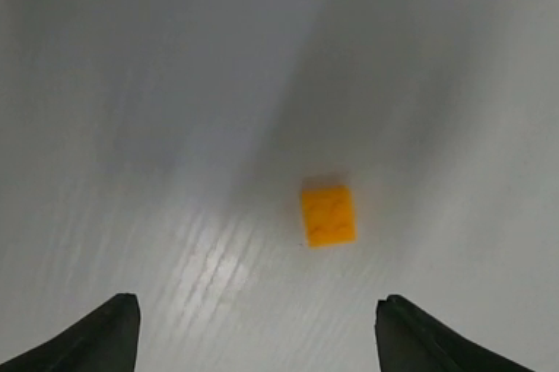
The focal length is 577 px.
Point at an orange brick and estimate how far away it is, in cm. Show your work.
Pixel: (329, 215)
Edges: (325, 188), (332, 244)
Span in pixels = √((332 − 325)² + (244 − 188)²) = 56 px
True span ≈ 1.8 cm
Depth = focal length × true span / span in pixels = 577 × 1.8 / 56 = 18.5 cm
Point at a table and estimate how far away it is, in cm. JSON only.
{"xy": [256, 308], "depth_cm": 20.3}
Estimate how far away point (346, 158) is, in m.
0.184
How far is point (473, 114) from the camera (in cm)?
18.0
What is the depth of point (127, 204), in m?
0.187
